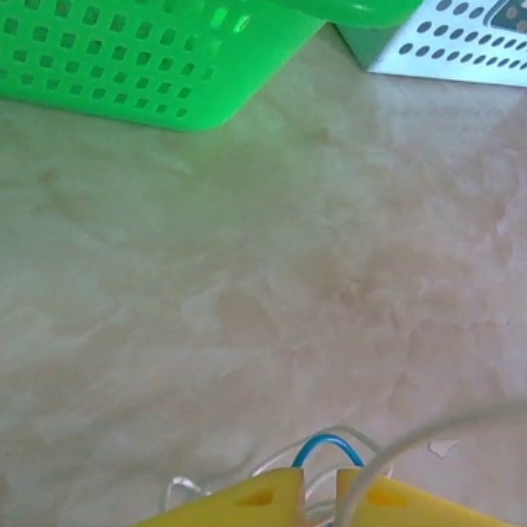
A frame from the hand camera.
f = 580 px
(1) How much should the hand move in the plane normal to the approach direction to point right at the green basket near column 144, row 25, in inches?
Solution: 2.0 inches to the left and 2.6 inches up
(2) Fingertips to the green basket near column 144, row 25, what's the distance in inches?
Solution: 5.6 inches
